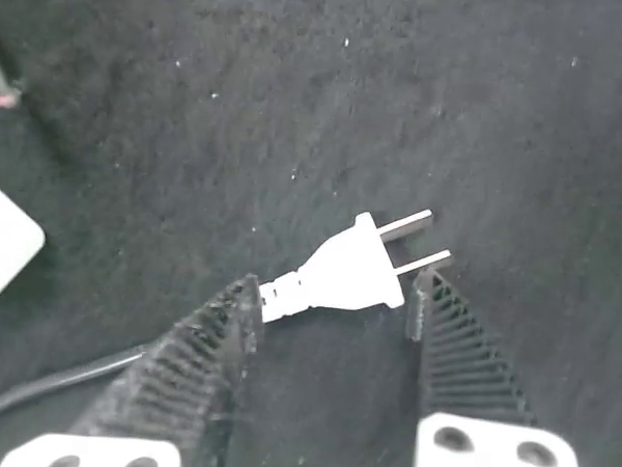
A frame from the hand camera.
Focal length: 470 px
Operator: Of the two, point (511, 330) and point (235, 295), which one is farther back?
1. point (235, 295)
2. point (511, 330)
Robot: 2
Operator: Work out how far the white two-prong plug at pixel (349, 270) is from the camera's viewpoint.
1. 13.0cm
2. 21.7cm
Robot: 1
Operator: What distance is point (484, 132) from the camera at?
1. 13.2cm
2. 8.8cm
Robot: 1
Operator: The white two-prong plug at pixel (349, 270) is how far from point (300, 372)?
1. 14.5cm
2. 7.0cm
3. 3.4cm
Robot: 3
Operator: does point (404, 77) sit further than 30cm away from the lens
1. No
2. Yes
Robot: 1
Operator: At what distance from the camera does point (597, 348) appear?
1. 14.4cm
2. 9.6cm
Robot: 1
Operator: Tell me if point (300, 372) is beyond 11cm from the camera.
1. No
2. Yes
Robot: 2
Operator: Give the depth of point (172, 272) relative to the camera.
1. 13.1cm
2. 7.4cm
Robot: 1
